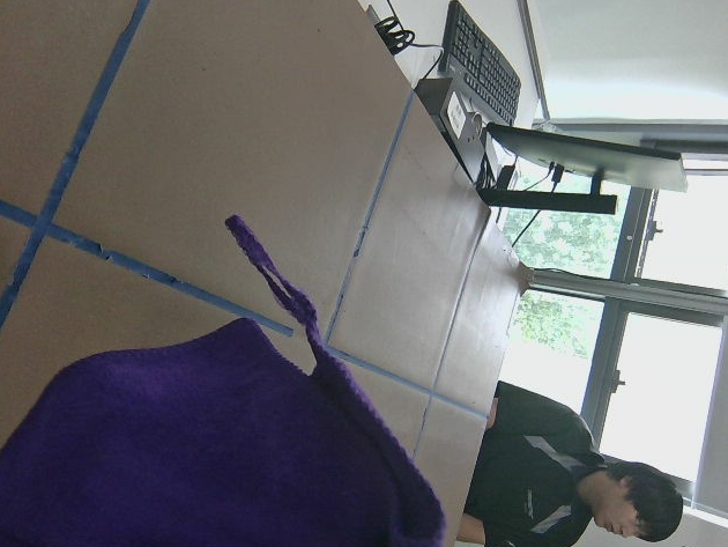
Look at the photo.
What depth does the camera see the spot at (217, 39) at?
0.499 m
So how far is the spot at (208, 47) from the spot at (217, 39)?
0.014 m
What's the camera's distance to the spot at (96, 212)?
0.428 m
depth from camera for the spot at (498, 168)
1.427 m
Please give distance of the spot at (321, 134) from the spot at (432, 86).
0.440 m
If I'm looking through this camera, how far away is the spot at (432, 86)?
1.004 m
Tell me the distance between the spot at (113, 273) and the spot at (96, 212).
0.053 m
